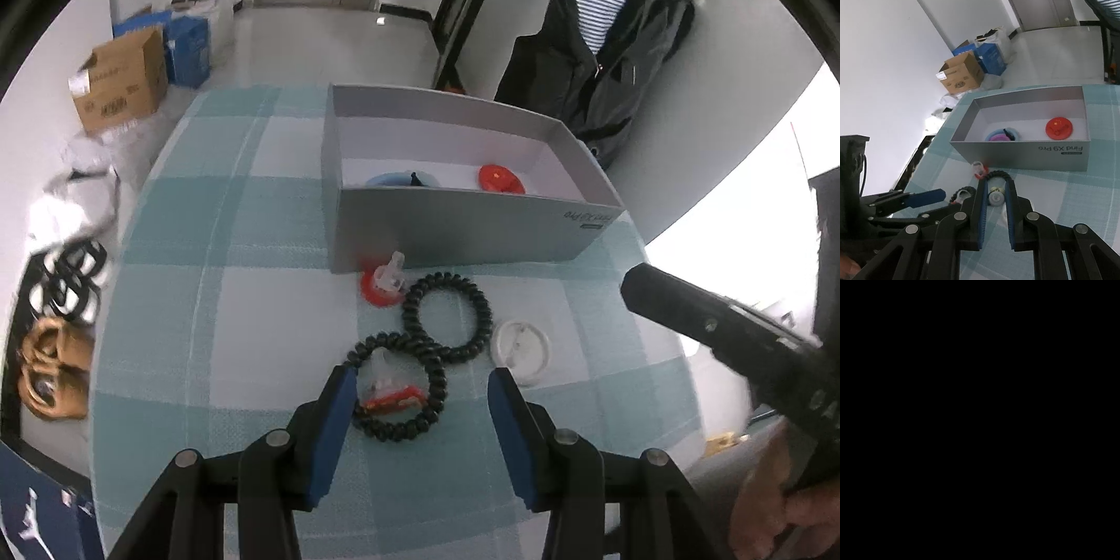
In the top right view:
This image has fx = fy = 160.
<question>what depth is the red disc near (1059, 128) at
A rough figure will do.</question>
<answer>22 cm</answer>
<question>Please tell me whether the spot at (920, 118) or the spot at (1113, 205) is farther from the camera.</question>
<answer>the spot at (920, 118)</answer>
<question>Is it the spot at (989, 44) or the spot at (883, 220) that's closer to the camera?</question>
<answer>the spot at (883, 220)</answer>
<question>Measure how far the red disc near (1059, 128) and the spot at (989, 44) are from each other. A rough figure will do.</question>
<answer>127 cm</answer>
